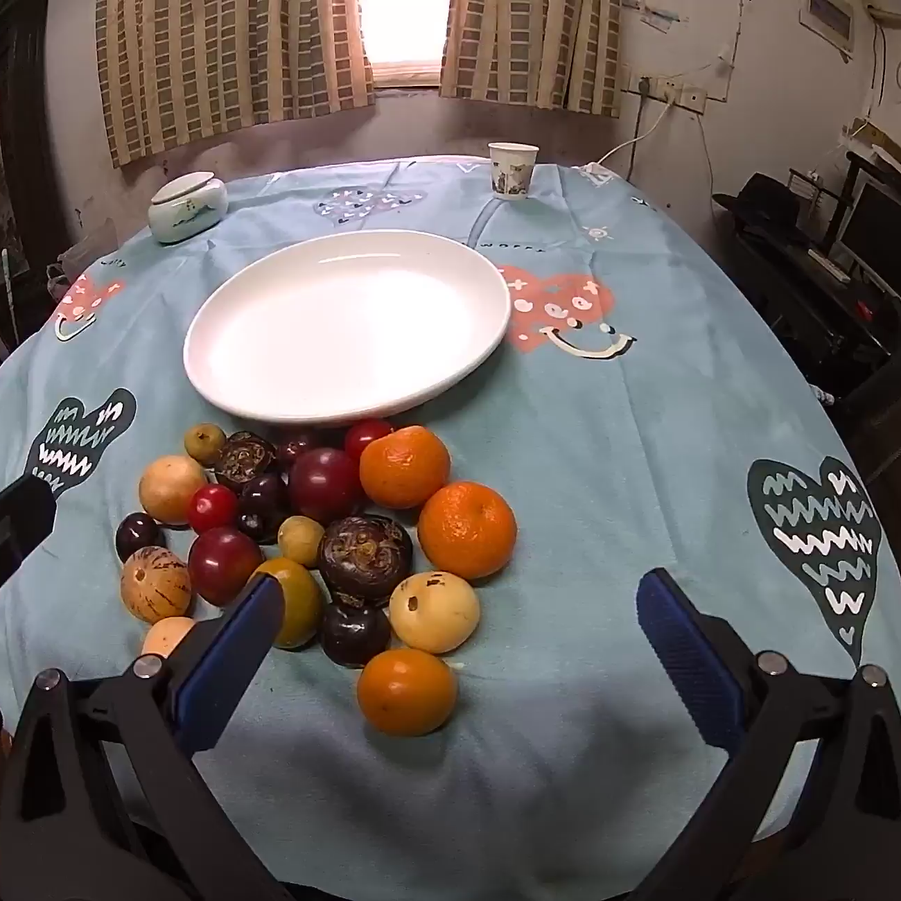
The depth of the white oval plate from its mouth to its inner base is 2.9 cm.
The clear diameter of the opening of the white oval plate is 24.5 cm.
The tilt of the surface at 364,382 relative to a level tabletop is 1°.
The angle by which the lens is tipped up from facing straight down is 38°.
